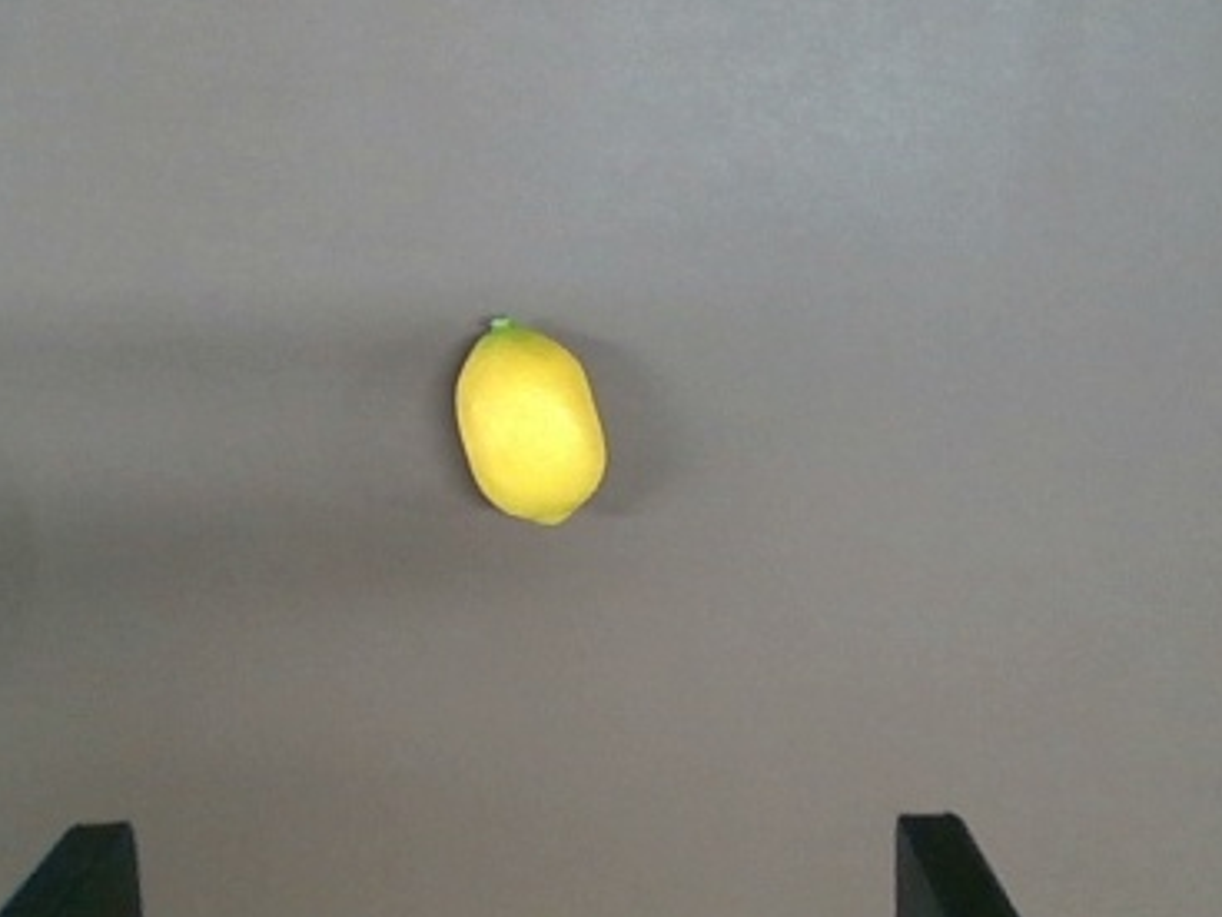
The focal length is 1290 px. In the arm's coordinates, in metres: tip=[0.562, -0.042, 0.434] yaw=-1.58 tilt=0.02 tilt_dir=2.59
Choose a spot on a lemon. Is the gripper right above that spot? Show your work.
Lemon: pixel (526, 410)
Spot straight below the gripper: (580, 387)
Offset right in the picture ≈ -0.023 m
Offset up in the picture ≈ -0.008 m
Picture right, in the arm's axes = (cos(yaw), sin(yaw)) = (cos(-1.58), sin(-1.58)) = (-0.009, -1.000)
Picture up, in the arm's axes = (-sin(yaw), cos(yaw)) = (1.000, -0.009)
Move = offset right × picture right + offset up × picture up = -0.023 × (-0.009, -1.000) + (-0.008) × (1.000, -0.009) = (-0.008, 0.023) m
Goal = tip + move = (0.562, -0.042) + (-0.008, 0.023) = (0.554, -0.019) m
Length of the move = √((-0.008)² + 0.023²) = 0.024 m
Lined up (within 0.02 m)? 0.024 ≥ 0.02, so no
